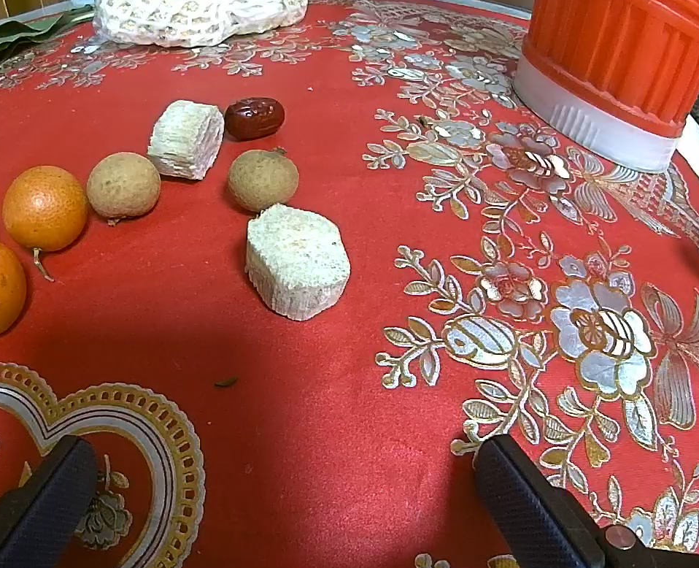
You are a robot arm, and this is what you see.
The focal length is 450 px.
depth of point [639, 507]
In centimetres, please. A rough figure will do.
From where the picture was taken, point [639, 507] is about 11 centimetres away.
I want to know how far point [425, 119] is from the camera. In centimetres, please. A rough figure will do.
In this image, the depth of point [425, 119] is roughly 23 centimetres.
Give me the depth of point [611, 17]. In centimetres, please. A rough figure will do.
From where the picture was taken, point [611, 17] is about 18 centimetres away.
